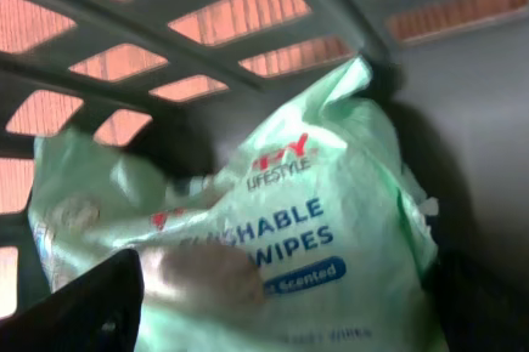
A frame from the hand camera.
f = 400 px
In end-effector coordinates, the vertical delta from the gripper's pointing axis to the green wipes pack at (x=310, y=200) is 1.0 inches up.
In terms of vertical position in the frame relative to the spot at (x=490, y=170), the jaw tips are further down.
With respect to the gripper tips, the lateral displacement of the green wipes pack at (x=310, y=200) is 0.2 inches to the right.
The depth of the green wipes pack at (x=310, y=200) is 3.1 inches.
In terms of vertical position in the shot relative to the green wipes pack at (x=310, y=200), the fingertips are further down.
